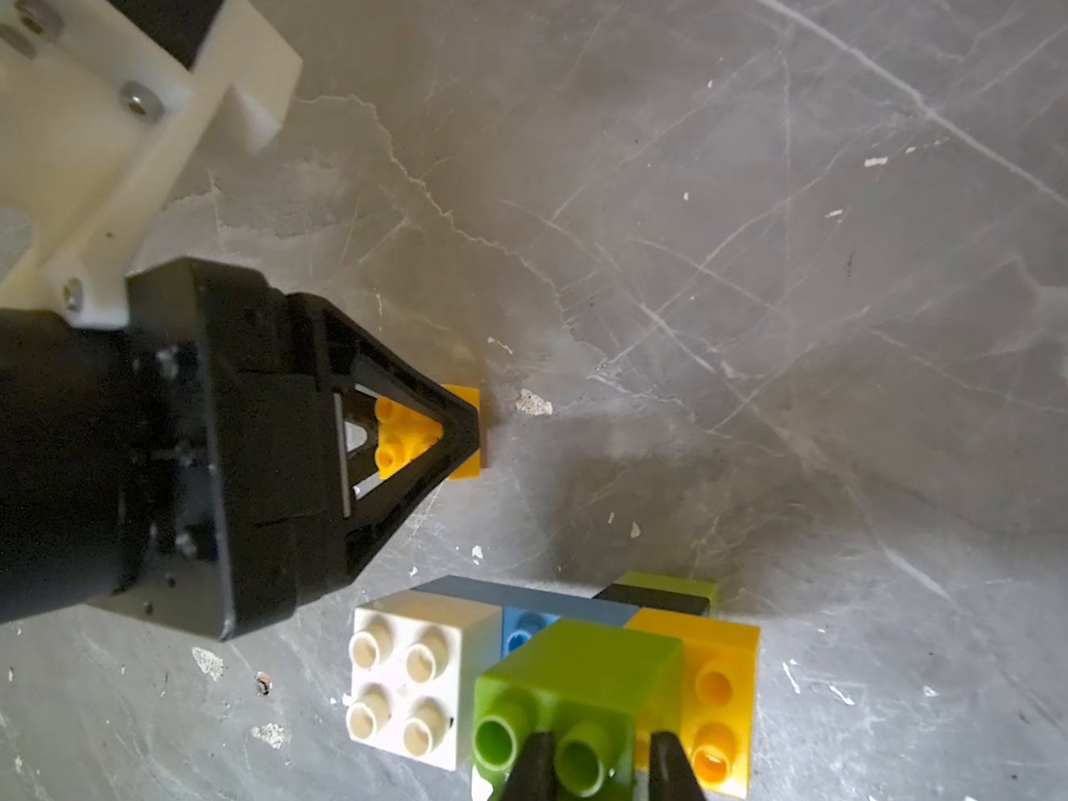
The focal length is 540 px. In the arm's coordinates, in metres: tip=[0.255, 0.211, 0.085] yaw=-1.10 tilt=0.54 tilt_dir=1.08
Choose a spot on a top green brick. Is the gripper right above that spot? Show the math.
Top green brick: at (580, 678)
Where the gripper would land: (600, 759)
Error right in the picture ≈ -0.003 m
Error up in the picture ≈ 0.015 m
Picture right, in the arm's axes = (cos(yaw), sin(yaw)) = (cos(-1.10), sin(-1.10)) = (0.454, -0.891)
Picture up, in the arm's axes = (-sin(yaw), cos(yaw)) = (0.891, 0.454)
Move = error right * picture right + error up * picture up = -0.003 * (0.454, -0.891) + 0.015 * (0.891, 0.454) = (0.012, 0.009) m
New position = tip + move = (0.255, 0.211) + (0.012, 0.009) = (0.267, 0.220) m
Distance to move = sqrt(0.012^2 + 0.009^2) = 0.015 m
Lined up (within 0.02 m)? 0.015 < 0.02, so yes
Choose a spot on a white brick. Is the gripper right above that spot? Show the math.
White brick: at (416, 686)
Where the gripper would land: (600, 759)
Error right in the picture ≈ -0.049 m
Error up in the picture ≈ -0.001 m
Picture right, in the arm's axes = (cos(yaw), sin(yaw)) = (cos(-1.10), sin(-1.10)) = (0.454, -0.891)
Picture up, in the arm's axes = (-sin(yaw), cos(yaw)) = (0.891, 0.454)
Move = error right * picture right + error up * picture up = -0.049 * (0.454, -0.891) + (-0.001) * (0.891, 0.454) = (-0.023, 0.043) m
New position = tip + move = (0.255, 0.211) + (-0.023, 0.043) = (0.232, 0.254) m
Distance to move = sqrt((-0.023)^2 + 0.043^2) = 0.049 m
Lined up (within 0.02 m)? 0.049 >= 0.02, so no
